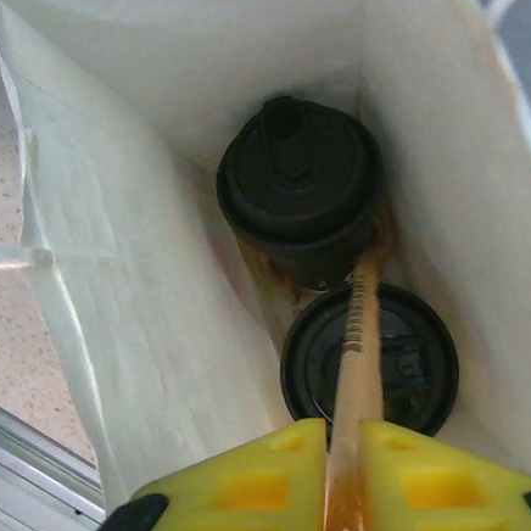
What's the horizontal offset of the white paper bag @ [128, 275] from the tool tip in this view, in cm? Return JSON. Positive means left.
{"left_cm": 7.3}
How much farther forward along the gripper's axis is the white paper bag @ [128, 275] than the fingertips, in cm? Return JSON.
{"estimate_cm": 7.7}
